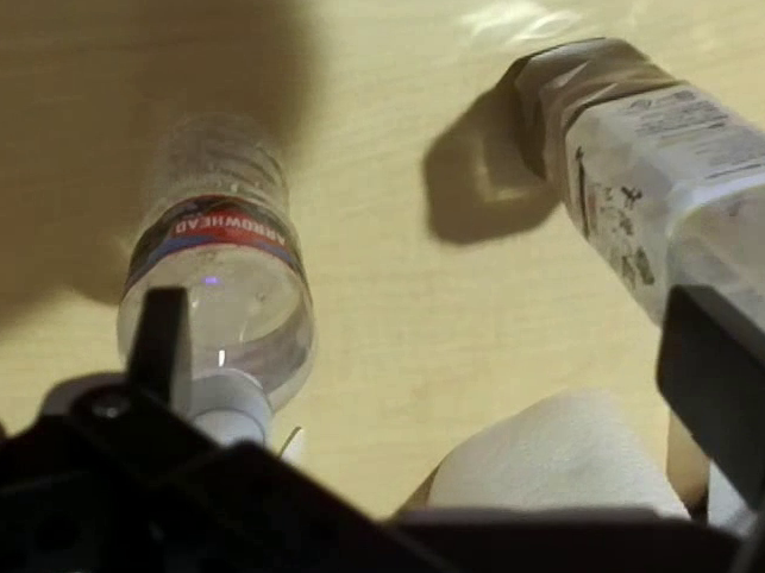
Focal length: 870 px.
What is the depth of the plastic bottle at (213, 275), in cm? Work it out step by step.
Actual span ≈ 6.1 cm
Edge pixels: (133, 256), (309, 298)
Apparent span = √((309 - 133)² + (298 - 256)²) = 181 px
Depth = focal length · actual span / apparent span = 870 · 6.1 / 181 = 29.3 cm
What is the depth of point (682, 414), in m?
0.15
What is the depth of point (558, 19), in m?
0.40
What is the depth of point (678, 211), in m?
0.26
